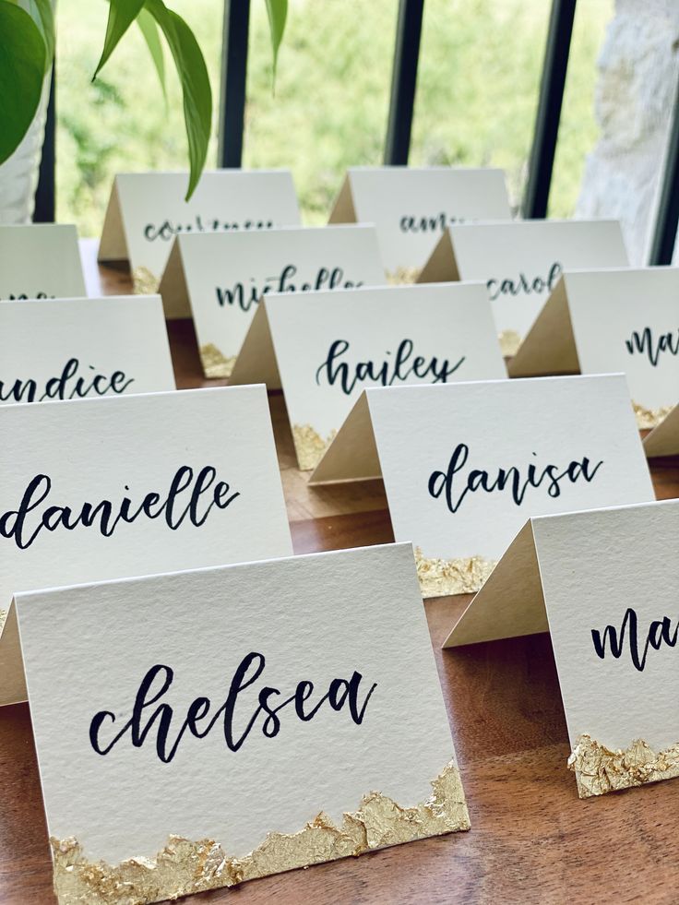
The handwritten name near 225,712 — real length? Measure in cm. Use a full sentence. End to end, the handwritten name near 225,712 spans about 6.1 centimetres.
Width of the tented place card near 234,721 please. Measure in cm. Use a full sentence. Measured across, the tented place card near 234,721 comes to 8.5 centimetres.
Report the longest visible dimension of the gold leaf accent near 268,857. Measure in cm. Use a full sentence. The physical length of the gold leaf accent near 268,857 comes to roughly 8.6 centimetres.
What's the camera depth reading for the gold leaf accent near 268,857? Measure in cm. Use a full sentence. The gold leaf accent near 268,857 lies at roughly 32.3 centimetres from the camera.
